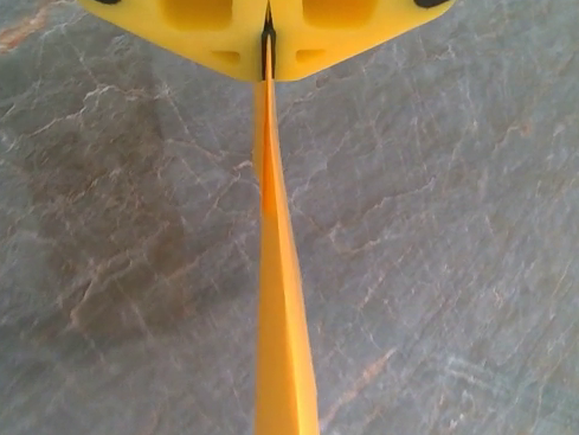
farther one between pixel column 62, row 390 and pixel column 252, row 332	Pixel column 252, row 332.
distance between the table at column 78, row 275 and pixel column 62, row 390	0.046 m.
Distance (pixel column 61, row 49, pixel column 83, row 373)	0.125 m.
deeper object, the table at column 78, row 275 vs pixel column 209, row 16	The table at column 78, row 275.
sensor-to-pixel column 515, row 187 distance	0.389 m.
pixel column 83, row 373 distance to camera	0.183 m.
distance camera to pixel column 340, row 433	0.286 m.
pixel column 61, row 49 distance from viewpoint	0.166 m.
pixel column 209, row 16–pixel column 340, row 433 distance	0.274 m.
